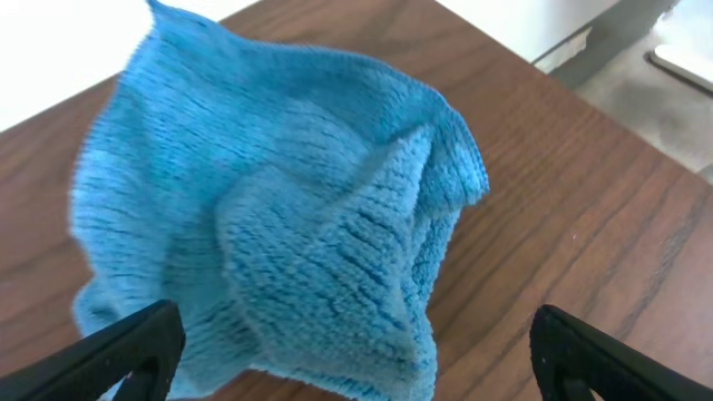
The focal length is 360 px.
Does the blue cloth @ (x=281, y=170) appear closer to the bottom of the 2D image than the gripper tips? no
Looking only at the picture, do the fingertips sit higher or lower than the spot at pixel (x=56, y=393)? higher
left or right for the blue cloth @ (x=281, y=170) left
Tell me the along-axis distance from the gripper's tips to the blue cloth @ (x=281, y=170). about 0.076 m
